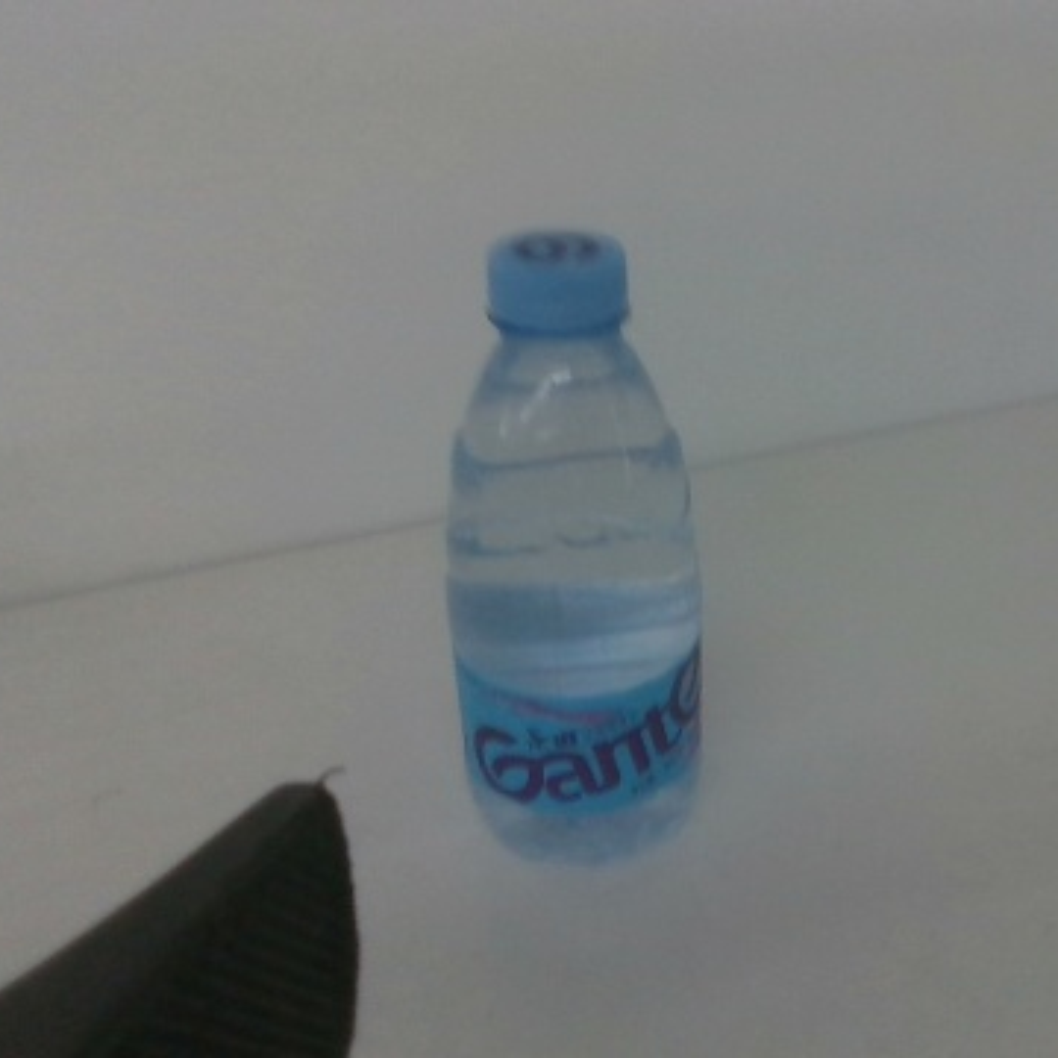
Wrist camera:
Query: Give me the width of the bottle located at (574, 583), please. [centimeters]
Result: 5.8
